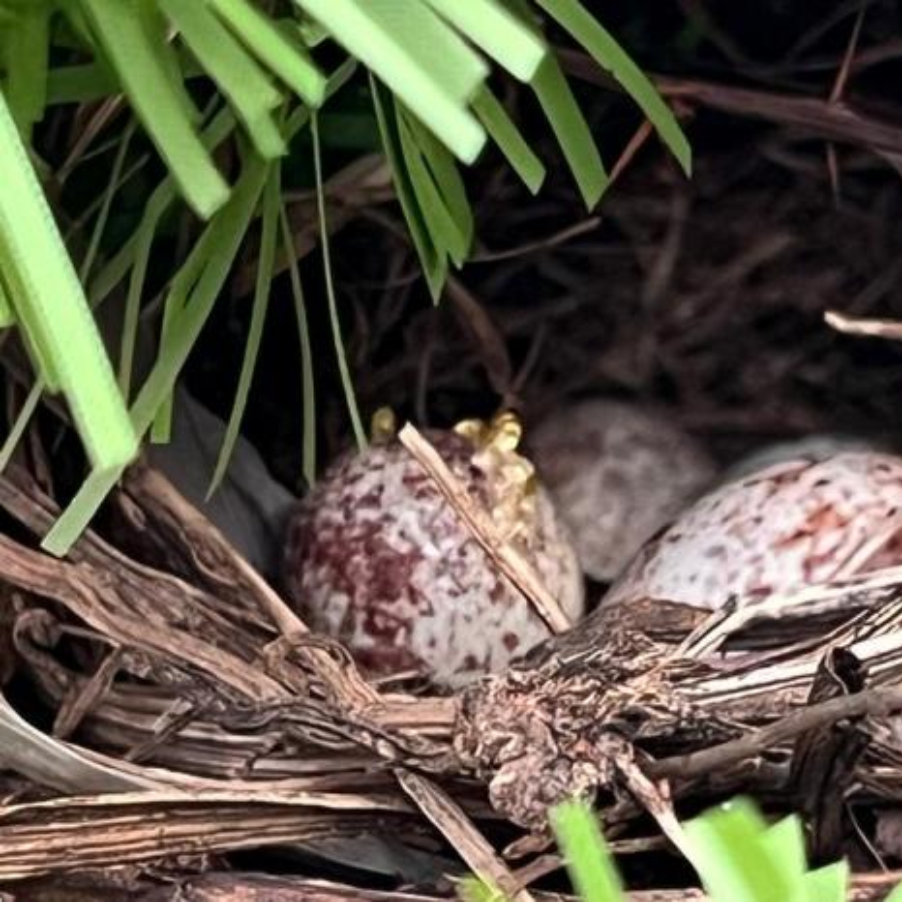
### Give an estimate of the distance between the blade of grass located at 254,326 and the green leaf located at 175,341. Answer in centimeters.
0.6 centimeters

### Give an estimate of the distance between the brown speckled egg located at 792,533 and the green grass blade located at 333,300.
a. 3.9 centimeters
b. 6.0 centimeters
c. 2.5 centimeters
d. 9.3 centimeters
a

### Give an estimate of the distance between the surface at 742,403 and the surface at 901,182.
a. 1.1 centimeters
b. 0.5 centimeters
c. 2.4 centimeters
c

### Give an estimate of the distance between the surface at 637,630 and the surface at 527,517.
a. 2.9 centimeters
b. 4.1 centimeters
a

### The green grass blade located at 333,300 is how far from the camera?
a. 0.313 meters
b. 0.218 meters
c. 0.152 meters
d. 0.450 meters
b

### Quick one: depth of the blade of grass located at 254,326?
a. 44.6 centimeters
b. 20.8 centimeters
b

